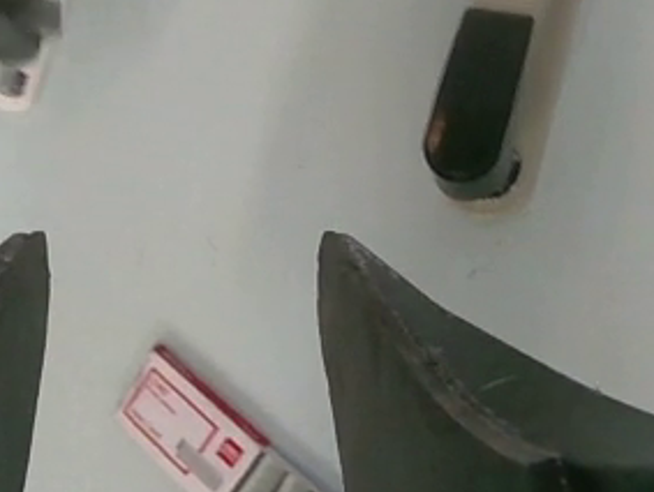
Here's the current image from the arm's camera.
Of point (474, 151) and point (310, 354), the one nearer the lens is point (474, 151).
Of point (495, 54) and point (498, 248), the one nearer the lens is point (495, 54).
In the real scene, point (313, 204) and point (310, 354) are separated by 6.5cm, point to point.
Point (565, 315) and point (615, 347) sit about 2.1cm from each other.
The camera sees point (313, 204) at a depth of 40.1cm.
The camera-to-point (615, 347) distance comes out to 35.7cm.
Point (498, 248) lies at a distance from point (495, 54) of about 8.4cm.
